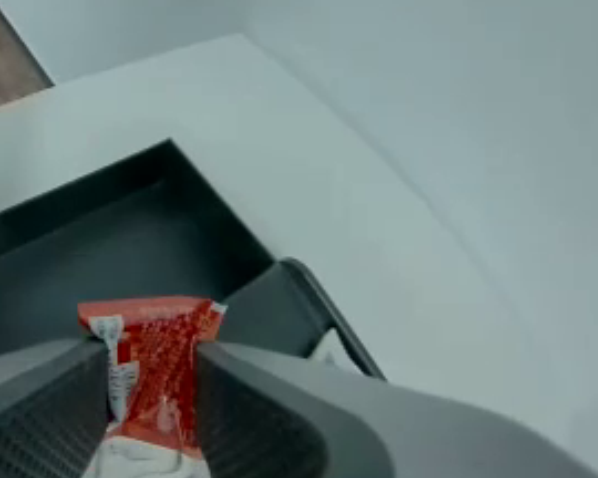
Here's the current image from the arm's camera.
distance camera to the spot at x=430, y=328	384 mm
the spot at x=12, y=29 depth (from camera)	995 mm
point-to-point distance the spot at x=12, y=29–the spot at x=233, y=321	1850 mm
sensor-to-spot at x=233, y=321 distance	193 mm
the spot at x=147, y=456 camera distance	124 mm
